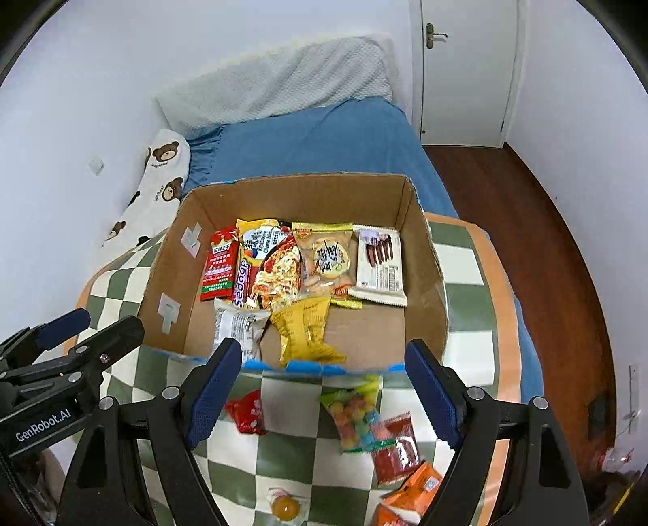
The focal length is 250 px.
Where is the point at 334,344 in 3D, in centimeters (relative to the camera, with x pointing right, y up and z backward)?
(1.6, -9.1, -31.5)

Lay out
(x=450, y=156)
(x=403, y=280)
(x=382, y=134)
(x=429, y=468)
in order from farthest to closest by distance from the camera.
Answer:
(x=450, y=156), (x=382, y=134), (x=403, y=280), (x=429, y=468)

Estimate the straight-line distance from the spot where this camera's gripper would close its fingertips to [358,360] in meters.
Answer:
0.19

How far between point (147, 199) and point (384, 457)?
1340mm

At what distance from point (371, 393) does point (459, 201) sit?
4.636 ft

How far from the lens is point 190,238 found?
351 millimetres

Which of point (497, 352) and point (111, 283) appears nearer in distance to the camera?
point (497, 352)

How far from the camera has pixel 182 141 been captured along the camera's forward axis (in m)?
1.17

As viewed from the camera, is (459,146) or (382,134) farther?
(459,146)

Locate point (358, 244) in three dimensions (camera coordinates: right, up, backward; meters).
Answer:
(0.051, 0.042, -0.353)

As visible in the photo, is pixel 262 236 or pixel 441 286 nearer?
pixel 441 286

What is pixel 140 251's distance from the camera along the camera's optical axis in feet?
1.47

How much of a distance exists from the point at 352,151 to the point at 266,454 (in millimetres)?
1067

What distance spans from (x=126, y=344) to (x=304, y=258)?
0.27 m

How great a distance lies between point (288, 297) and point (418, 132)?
175.9 cm

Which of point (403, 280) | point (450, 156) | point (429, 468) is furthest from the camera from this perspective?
point (450, 156)

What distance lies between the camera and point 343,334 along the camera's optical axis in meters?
0.32

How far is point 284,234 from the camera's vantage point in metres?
0.38

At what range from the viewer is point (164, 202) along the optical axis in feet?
3.27

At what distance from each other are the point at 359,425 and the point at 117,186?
142.8 centimetres

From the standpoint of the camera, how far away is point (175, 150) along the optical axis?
3.620 ft

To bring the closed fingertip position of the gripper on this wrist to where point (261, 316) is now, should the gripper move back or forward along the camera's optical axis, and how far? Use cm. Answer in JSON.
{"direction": "forward", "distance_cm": 17.4}

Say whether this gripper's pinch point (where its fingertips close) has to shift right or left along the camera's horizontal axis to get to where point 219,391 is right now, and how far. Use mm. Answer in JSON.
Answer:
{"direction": "left", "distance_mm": 43}

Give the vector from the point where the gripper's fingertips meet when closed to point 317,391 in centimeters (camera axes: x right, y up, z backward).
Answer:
(-0.7, -11.1, -16.1)

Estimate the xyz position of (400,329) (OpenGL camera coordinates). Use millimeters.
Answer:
(104, -75, -318)

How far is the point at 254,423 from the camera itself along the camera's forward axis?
263mm

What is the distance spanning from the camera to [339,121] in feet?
3.69
